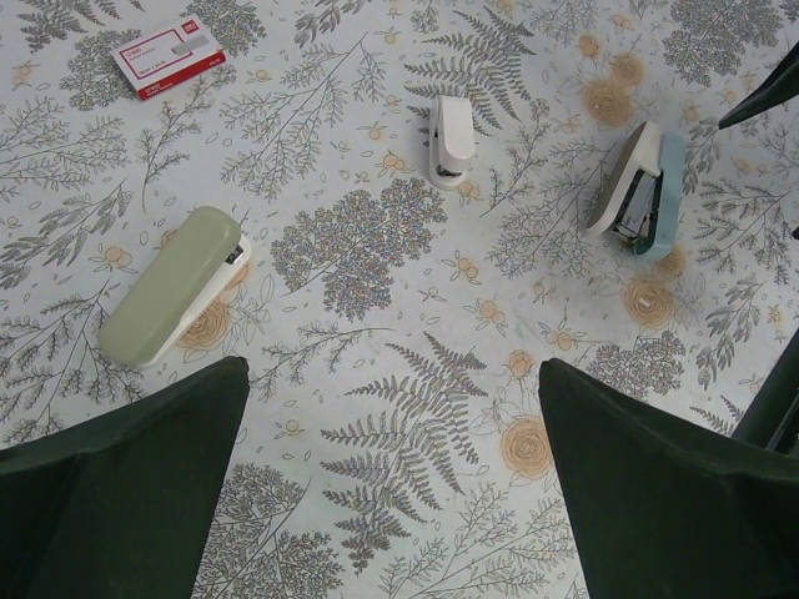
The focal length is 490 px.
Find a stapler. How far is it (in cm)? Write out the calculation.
Pixel: (206, 252)
Edges: (119, 361), (233, 219)
Size in the image = √((233 − 119)² + (361 − 219)²) = 182 px
True size ≈ 10.3 cm
Depth = focal length × true size / size in the image = 490 × 10.3 / 182 = 27.7 cm
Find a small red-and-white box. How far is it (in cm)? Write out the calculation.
Pixel: (176, 53)
Edges: (126, 76), (212, 35)
Size in the image = √((212 − 126)² + (76 − 35)²) = 95 px
True size ≈ 6.7 cm
Depth = focal length × true size / size in the image = 490 × 6.7 / 95 = 34.6 cm
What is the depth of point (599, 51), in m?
0.417
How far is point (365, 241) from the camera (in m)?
0.348
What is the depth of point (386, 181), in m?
0.360
